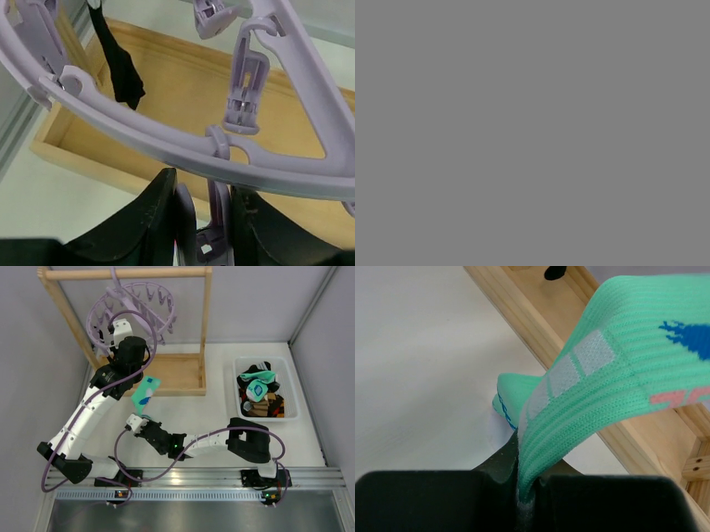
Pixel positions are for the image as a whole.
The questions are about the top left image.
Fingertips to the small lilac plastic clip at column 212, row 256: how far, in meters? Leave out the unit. 0.034
